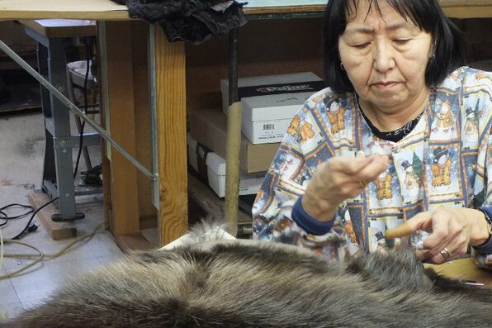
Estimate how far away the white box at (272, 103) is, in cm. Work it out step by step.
Edges: (221, 94), (324, 85)
Physical size ≈ 39.2 cm
Size in the image = √((324 - 221)² + (94 - 85)²) = 103 px
Focal length ≈ 800 px
Distance = focal length · physical size / size in the image = 800 · 39.2 / 103 = 304.5 cm
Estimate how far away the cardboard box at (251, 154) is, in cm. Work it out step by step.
Edges: (188, 117), (271, 163)
Physical size ≈ 37.2 cm
Size in the image = √((271 - 188)² + (163 - 117)²) = 95 px
Distance = focal length · physical size / size in the image = 800 · 37.2 / 95 = 313.3 cm
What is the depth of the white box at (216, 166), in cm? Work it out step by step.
Edges: (187, 156), (256, 193)
Physical size ≈ 30.6 cm
Size in the image = √((256 - 187)² + (193 - 156)²) = 78 px
Distance = focal length · physical size / size in the image = 800 · 30.6 / 78 = 313.8 cm
